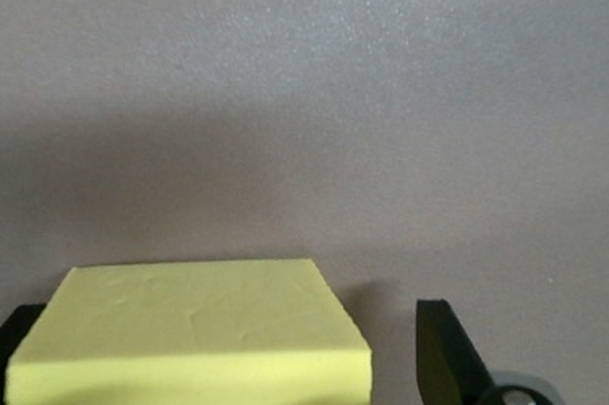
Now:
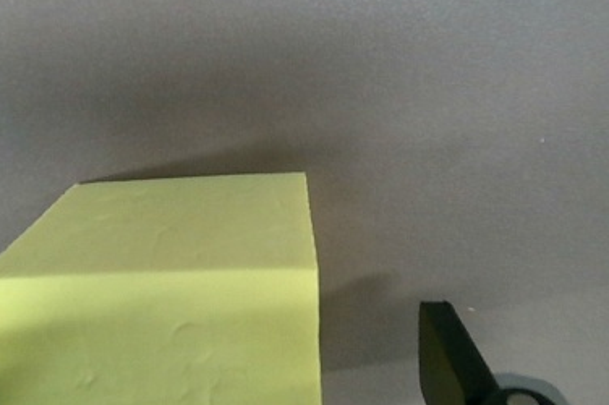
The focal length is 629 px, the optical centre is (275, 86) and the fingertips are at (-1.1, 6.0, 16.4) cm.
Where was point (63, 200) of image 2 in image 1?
[68, 283]
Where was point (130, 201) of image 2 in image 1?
[142, 285]
